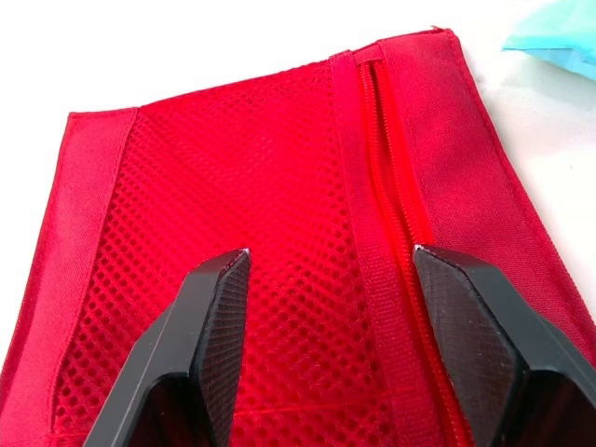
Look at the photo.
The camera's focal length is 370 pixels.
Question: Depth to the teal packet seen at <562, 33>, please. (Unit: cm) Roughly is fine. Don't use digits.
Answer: twelve centimetres

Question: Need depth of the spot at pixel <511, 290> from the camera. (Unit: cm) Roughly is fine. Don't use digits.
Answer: seven centimetres

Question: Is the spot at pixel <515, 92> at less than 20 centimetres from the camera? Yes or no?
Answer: yes

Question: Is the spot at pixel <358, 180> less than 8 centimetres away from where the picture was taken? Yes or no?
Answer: no

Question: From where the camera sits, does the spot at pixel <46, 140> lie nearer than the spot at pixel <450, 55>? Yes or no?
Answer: no

